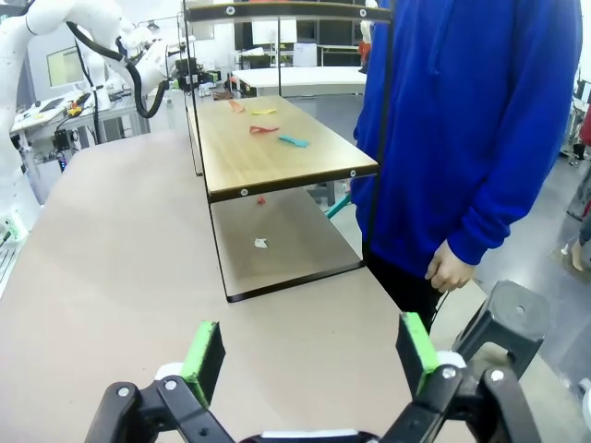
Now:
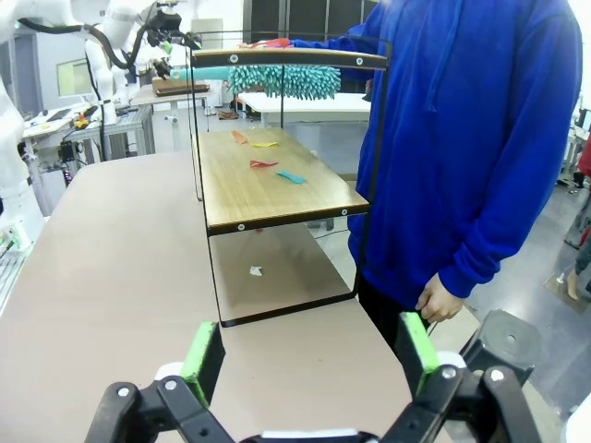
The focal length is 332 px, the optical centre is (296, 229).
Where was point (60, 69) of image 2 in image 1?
[50, 60]
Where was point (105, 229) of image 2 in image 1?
[102, 210]
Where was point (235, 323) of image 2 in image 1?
[242, 297]
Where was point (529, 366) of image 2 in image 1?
[539, 337]
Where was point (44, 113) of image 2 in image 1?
[37, 105]
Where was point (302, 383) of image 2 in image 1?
[316, 358]
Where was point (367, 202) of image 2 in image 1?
[376, 162]
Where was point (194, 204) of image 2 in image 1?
[193, 178]
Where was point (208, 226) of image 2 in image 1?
[209, 193]
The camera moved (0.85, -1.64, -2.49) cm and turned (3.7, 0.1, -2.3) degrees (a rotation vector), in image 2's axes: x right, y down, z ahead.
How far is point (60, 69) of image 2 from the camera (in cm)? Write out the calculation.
Match in image 1: (50, 60)
Lens distortion: too large to triangulate
Depth: about 238.1 cm
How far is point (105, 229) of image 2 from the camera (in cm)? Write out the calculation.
Match in image 1: (102, 210)
Lens distortion: too large to triangulate
Depth: about 63.8 cm
